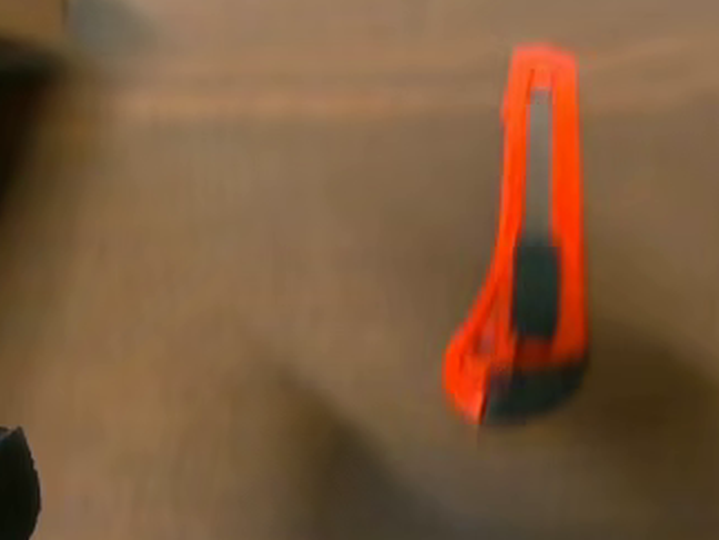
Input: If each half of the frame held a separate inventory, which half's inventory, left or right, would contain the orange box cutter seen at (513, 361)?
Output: Right
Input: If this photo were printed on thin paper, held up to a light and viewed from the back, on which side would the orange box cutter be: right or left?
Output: Left
